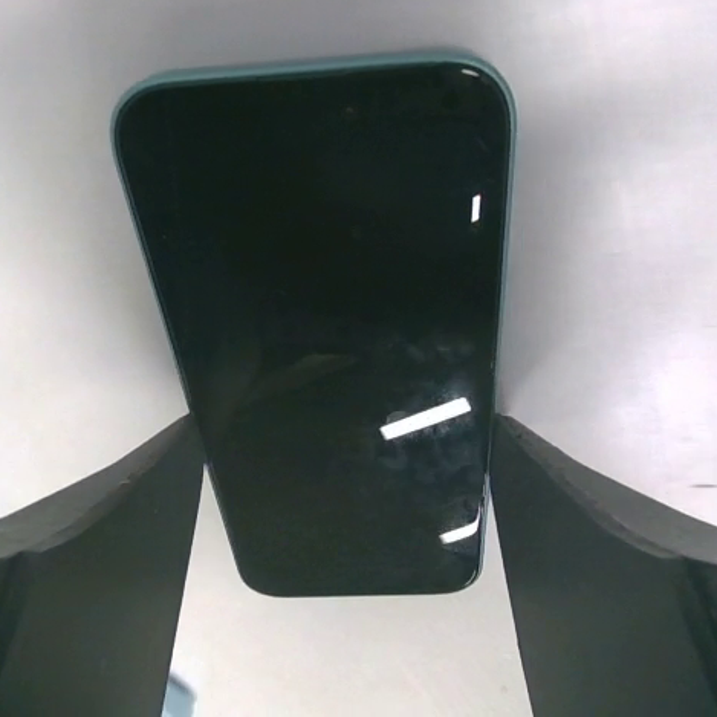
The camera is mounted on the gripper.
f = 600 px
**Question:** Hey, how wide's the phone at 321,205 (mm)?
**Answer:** 73 millimetres

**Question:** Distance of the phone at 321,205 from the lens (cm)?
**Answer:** 11.5 centimetres

